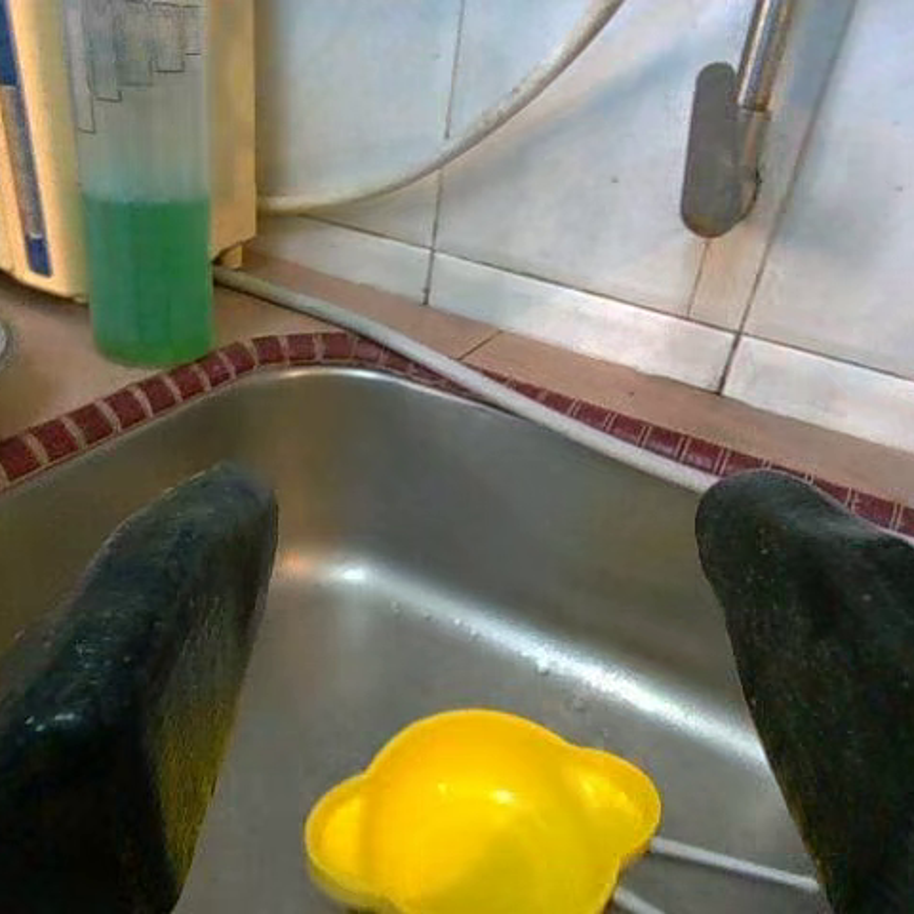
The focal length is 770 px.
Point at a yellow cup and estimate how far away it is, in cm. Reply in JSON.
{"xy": [478, 831], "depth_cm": 33.9}
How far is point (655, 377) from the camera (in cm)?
43.8
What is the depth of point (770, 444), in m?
0.385
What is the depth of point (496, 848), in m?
0.334
